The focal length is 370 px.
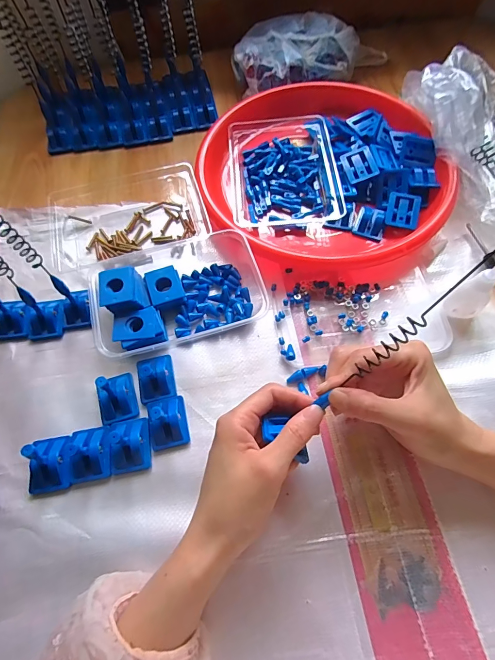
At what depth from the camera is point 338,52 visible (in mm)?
541

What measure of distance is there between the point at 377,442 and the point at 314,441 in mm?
55

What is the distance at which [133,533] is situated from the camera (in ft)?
0.991

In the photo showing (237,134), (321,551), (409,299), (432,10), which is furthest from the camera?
(432,10)

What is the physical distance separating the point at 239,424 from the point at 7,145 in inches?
21.30

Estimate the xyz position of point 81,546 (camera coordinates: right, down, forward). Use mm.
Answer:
(-132, 173, 298)

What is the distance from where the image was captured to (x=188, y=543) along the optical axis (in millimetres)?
246

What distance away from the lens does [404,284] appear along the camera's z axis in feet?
1.302

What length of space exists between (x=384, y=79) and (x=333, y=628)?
69.0 centimetres

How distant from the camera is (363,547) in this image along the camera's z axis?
0.293m

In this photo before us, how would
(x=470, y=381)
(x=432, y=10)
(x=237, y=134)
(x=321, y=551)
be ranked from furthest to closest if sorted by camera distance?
(x=432, y=10)
(x=237, y=134)
(x=470, y=381)
(x=321, y=551)

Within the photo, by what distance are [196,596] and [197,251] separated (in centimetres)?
32.6

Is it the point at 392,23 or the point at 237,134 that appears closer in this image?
the point at 237,134

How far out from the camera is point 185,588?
9.05 inches

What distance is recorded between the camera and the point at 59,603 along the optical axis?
11.14 inches

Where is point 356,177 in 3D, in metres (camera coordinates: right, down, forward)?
(0.130, -0.182, 0.444)

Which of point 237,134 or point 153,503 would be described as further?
point 237,134

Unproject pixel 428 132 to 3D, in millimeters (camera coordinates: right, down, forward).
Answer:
(226, -247, 465)

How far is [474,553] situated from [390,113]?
50.2 cm

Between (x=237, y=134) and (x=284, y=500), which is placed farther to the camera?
(x=237, y=134)

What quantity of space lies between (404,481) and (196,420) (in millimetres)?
187

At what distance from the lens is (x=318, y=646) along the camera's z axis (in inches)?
10.42

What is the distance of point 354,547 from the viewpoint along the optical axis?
29.3 centimetres
